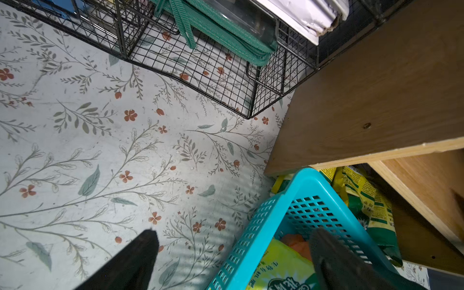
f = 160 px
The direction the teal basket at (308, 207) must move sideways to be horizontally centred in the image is left.
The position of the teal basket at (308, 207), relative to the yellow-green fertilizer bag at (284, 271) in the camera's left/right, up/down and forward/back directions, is 54 mm right, 48 mm up and 55 mm forward.
